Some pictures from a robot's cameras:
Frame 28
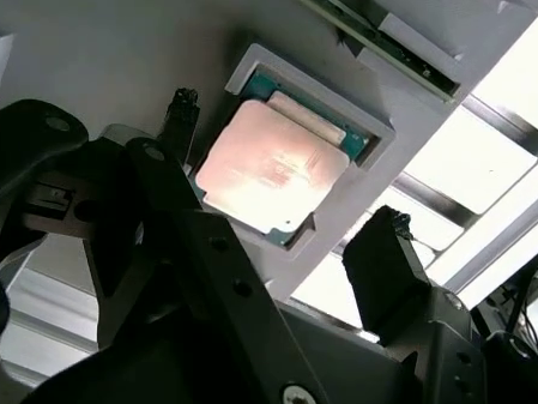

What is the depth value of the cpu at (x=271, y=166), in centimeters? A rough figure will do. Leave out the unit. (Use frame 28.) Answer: 16
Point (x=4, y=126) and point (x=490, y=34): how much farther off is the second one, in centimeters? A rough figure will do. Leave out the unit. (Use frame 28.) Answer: 7
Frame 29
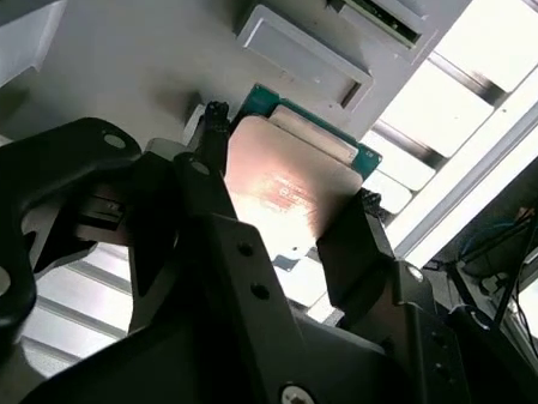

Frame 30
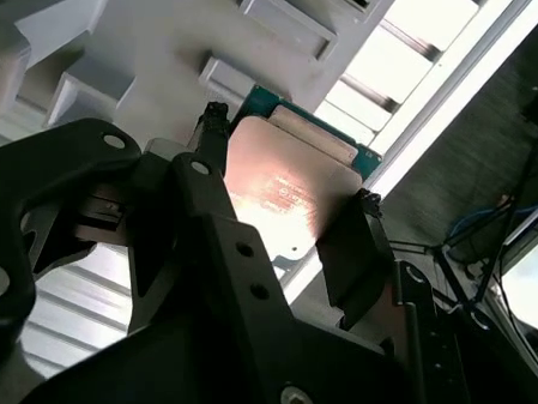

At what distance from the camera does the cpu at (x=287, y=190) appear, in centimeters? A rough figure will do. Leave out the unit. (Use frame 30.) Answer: 14
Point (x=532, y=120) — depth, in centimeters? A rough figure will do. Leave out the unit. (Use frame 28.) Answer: 18
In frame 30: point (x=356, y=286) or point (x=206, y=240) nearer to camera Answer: point (x=206, y=240)
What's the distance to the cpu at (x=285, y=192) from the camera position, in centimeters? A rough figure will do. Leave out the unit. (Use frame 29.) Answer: 14
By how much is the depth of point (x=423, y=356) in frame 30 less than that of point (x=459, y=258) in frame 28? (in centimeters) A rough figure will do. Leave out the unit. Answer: 13
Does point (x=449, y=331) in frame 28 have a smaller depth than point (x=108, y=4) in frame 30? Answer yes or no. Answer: Yes.
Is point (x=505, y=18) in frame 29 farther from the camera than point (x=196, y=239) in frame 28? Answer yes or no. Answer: Yes.
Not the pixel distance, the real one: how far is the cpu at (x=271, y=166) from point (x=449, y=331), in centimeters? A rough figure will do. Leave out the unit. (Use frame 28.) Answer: 8
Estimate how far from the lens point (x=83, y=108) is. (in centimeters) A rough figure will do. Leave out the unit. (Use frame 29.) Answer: 22
